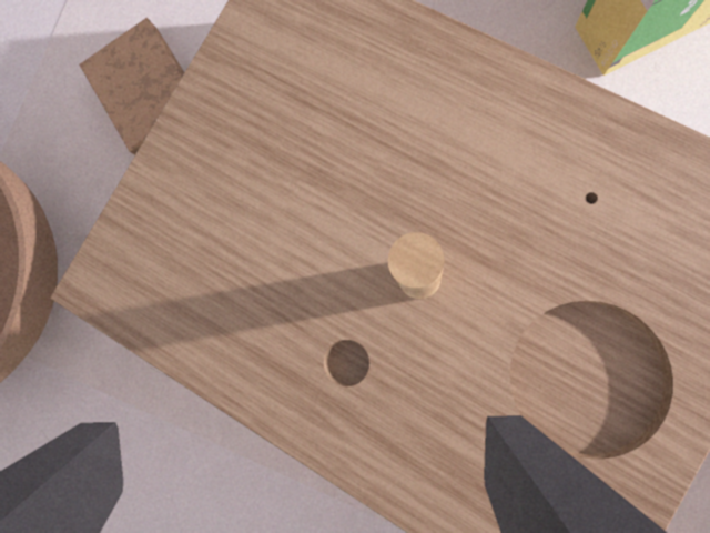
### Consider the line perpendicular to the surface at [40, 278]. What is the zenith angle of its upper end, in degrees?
approx. 84 deg

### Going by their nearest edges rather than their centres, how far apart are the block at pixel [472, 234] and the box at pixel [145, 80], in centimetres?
approx. 1.5 cm

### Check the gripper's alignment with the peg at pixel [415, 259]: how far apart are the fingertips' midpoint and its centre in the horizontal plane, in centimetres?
approx. 4.8 cm

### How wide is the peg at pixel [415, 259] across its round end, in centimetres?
approx. 1.4 cm

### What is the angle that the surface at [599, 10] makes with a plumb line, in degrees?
approx. 0 deg

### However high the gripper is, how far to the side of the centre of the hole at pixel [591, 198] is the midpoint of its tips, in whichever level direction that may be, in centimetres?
approx. 10.4 cm

